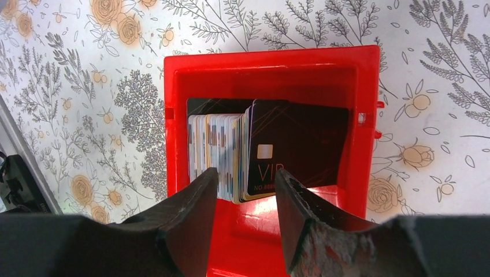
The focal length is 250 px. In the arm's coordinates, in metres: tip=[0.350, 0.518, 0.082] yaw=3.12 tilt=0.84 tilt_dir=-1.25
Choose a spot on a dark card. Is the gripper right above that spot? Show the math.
Dark card: pixel (298, 131)
Where the gripper would land: (246, 172)
Offset right in the picture ≈ 0.027 m
Offset up in the picture ≈ 0.024 m
Picture right, in the arm's axes = (cos(yaw), sin(yaw)) = (cos(3.12), sin(3.12)) = (-1.000, 0.022)
Picture up, in the arm's axes = (-sin(yaw), cos(yaw)) = (-0.022, -1.000)
Move = offset right · picture right + offset up · picture up = 0.027 · (-1.000, 0.022) + 0.024 · (-0.022, -1.000) = (-0.028, -0.023) m
Goal = tip + move = (0.350, 0.518) + (-0.028, -0.023) = (0.322, 0.495) m
Distance to move = √((-0.028)² + (-0.023)²) = 0.036 m
Lined up (within 0.02 m)? 0.036 ≥ 0.02, so no
